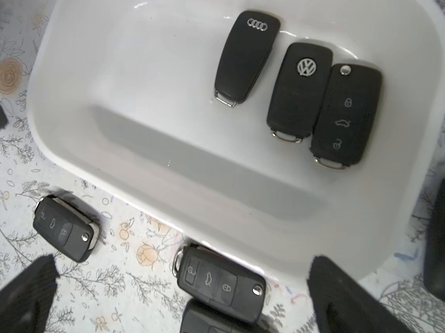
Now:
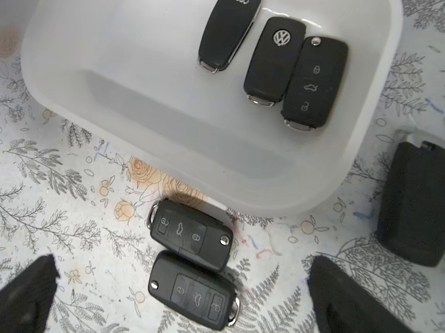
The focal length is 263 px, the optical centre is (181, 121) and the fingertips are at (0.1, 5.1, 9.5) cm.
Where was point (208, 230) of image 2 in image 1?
[239, 280]
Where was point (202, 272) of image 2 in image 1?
[236, 324]
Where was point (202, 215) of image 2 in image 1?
[230, 263]
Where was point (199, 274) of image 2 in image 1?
[233, 326]
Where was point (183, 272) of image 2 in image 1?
[216, 325]
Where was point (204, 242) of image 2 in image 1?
[236, 293]
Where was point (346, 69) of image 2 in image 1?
[381, 100]
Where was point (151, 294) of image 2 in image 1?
out of view
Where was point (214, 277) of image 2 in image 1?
[249, 328]
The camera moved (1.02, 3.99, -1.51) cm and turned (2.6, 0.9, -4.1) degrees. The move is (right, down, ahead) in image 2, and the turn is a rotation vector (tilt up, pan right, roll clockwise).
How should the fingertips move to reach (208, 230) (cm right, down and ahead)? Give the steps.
In image 1: (239, 280)
Lens distortion: small
Without the rotation = (239, 280) rotated by (-2.6, -0.9, 4.1) degrees = (224, 300)
Parallax in y = 300 - 230 = 70 px
Pixels from centre = 300 - 121 = 179 px
Depth = (focal length * move down - pixels from centre * move ahead) / parallax = (263 * 3.99 - 179 * (-1.51)) / 70 = (1049.37 - (-270.29)) / 70 = 1319.66 / 70 = 18.9 cm
Right of the camera ~ 1.9 cm
Down from the camera ~ 7.3 cm
Offset = (right, down, depth) - fingertips = (1.9, 7.3, 18.9) - (0.1, 5.1, 9.5) = (1.8, 2.2, 9.4) cm
Is that point where the fingertips would close? no
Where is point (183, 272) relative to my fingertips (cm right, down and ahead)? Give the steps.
In image 1: (216, 325)
Lens distortion: small
Without the rotation = (216, 325) rotated by (-2.6, -0.9, 4.1) degrees = (197, 346)
Parallax in y = 346 - 272 = 74 px
Pixels from centre = 346 - 121 = 225 px
Depth = (focal length * move down - pixels from centre * move ahead) / parallax = (263 * 3.99 - 225 * (-1.51)) / 74 = (1049.37 - (-339.75)) / 74 = 1389.12 / 74 = 18.8 cm
Right of the camera ~ 0.2 cm
Down from the camera ~ 10.1 cm
Offset = (right, down, depth) - fingertips = (0.2, 10.1, 18.8) - (0.1, 5.1, 9.5) = (0.1, 5.0, 9.3) cm
Is that point where the fingertips would close? no
